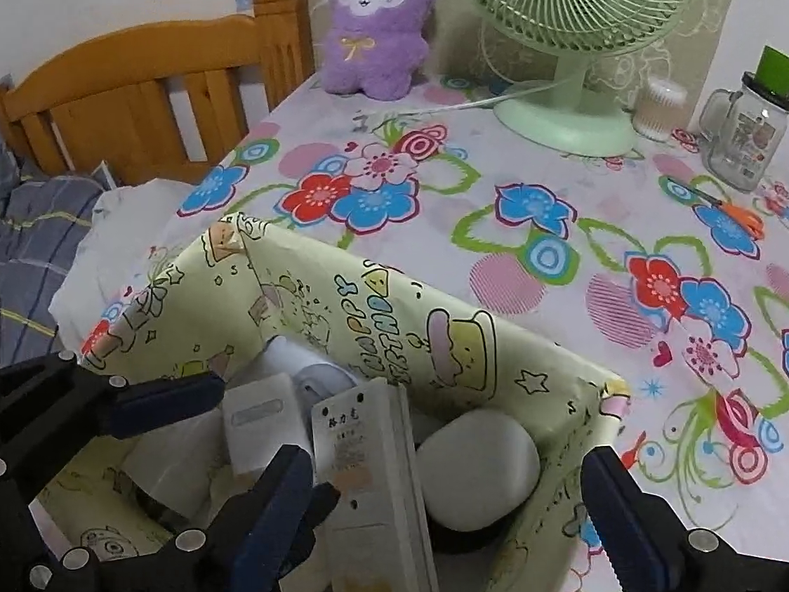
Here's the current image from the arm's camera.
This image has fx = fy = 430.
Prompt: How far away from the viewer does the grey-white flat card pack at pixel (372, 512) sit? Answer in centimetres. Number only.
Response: 16.1

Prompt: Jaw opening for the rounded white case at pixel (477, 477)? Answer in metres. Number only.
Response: 0.053

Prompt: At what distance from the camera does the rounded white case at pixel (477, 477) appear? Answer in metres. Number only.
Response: 0.174

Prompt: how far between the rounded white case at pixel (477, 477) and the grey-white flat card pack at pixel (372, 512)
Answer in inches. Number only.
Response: 1.8

